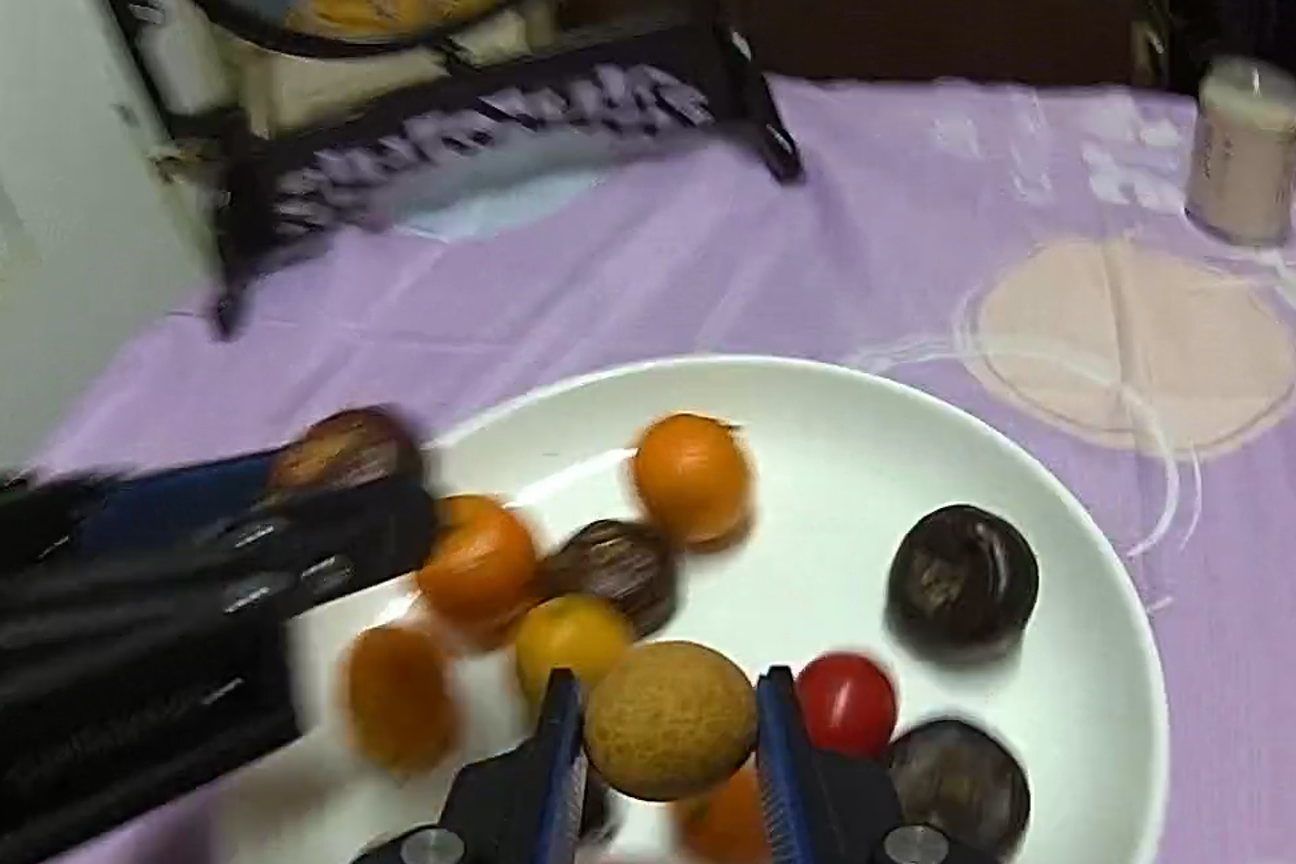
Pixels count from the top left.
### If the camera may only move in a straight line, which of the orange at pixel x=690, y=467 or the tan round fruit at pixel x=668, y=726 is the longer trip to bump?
The orange.

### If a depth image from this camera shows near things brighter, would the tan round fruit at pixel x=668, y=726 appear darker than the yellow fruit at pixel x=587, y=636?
No.

